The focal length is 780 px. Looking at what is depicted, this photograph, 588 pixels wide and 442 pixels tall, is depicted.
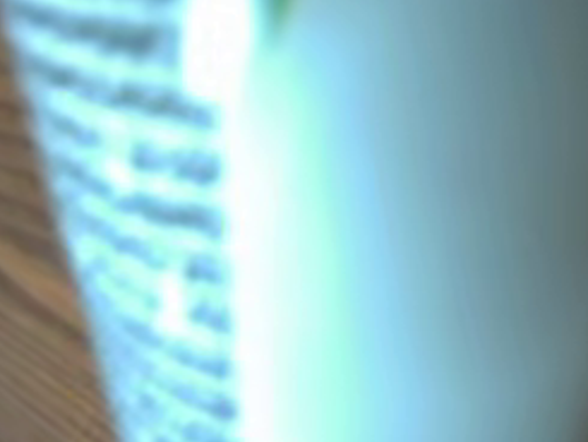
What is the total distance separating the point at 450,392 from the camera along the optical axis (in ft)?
0.199

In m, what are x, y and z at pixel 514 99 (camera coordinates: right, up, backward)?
(0.016, 0.009, -0.056)

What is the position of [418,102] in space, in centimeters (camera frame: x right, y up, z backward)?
(0.9, 0.9, -5.6)

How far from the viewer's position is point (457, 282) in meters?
0.059

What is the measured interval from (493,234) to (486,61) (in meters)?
0.013

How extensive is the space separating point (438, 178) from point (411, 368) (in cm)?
1.5

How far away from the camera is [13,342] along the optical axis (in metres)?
0.170

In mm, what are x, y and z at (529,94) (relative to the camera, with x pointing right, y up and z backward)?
(17, 9, -56)

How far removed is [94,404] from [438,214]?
0.120 metres

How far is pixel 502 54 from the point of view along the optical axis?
5.5cm

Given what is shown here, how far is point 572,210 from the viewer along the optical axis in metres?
0.060

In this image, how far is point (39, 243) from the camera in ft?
0.475

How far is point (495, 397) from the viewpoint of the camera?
62 mm

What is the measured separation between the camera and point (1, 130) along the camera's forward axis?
137 mm

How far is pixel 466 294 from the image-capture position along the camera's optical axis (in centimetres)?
5.9

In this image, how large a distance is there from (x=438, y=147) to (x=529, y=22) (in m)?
0.011

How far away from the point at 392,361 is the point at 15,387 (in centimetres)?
14.2
